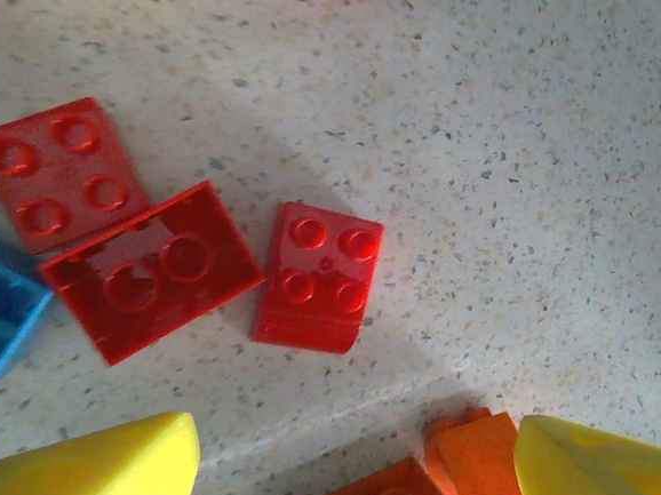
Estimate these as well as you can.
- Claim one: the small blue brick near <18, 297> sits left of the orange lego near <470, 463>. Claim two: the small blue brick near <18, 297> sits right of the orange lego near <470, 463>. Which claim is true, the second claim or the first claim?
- The first claim
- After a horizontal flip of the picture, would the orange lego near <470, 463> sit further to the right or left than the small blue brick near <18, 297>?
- Left
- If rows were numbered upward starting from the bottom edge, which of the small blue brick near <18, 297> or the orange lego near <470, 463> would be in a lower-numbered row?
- The orange lego
